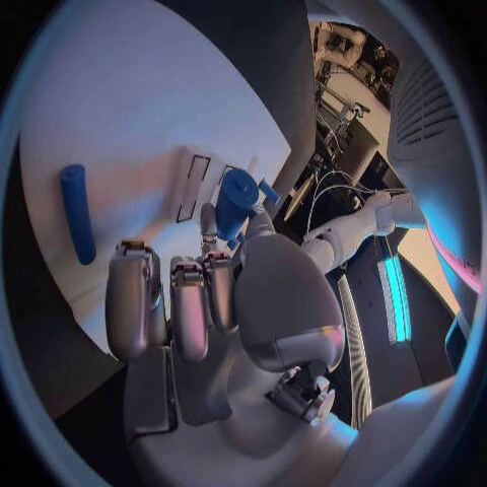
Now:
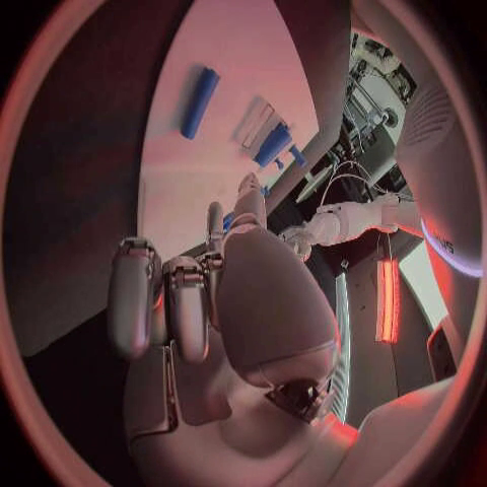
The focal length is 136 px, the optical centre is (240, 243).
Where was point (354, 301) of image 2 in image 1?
[359, 299]
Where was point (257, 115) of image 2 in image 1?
[185, 177]
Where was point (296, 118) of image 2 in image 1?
[257, 150]
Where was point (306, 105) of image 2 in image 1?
[267, 128]
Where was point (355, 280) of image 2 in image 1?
[357, 278]
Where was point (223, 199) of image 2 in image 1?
hidden
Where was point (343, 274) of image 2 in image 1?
[344, 276]
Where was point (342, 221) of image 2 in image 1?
[335, 244]
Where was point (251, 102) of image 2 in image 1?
[172, 163]
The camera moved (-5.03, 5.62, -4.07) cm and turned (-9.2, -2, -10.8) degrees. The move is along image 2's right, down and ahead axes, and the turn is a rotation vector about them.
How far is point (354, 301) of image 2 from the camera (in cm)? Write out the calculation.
Same point in image 1: (359, 299)
Lens distortion: too large to triangulate
Depth ≈ 193.2 cm
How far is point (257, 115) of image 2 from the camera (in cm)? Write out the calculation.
Same point in image 1: (185, 177)
Lens distortion: too large to triangulate
Depth ≈ 13.3 cm
